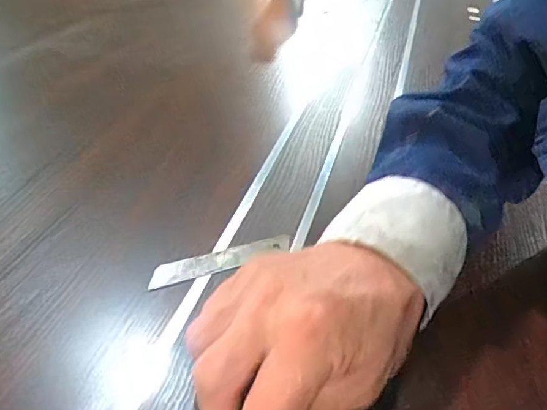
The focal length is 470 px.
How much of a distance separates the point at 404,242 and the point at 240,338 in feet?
0.316

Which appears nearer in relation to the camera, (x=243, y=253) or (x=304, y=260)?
(x=304, y=260)

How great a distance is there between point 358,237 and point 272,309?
0.068 meters

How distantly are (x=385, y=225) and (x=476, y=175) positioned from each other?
0.075 meters

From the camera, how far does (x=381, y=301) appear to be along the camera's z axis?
0.214 meters

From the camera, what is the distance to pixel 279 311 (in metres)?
0.205

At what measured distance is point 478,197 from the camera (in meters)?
0.274

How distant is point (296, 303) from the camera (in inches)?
8.03

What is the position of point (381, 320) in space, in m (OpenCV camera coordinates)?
(0.049, 0.052, 0.211)

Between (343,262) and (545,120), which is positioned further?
(545,120)

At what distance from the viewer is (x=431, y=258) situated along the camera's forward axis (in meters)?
0.245

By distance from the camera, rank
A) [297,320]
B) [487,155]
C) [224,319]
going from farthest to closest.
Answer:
[487,155]
[224,319]
[297,320]

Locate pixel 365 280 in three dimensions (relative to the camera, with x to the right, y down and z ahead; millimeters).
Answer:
(44, 36, 221)

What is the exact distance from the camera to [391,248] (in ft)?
0.780

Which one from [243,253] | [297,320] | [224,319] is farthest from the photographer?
[243,253]

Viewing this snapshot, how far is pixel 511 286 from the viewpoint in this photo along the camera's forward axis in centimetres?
32.5

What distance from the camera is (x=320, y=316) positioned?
20.0cm

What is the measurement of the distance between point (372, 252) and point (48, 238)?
108.3 cm

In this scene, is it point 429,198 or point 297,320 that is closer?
point 297,320

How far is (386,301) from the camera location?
215 millimetres

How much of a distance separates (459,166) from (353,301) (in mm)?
124

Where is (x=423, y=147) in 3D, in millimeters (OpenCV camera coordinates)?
(93, -35, 290)

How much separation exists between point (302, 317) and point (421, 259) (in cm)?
8.1
